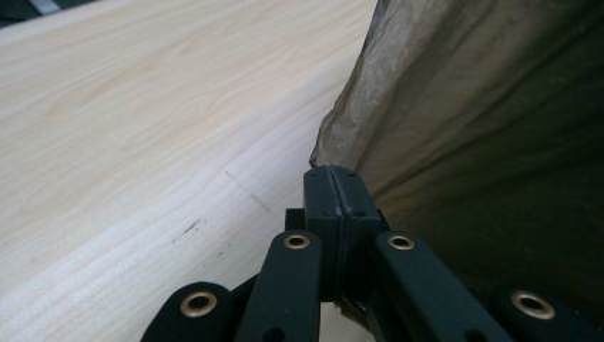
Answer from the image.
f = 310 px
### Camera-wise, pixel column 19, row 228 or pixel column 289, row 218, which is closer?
Closer: pixel column 289, row 218

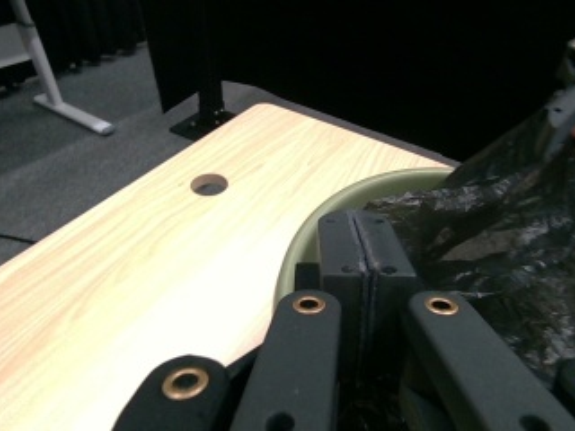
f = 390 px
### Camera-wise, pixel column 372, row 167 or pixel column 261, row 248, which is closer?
Closer: pixel column 261, row 248

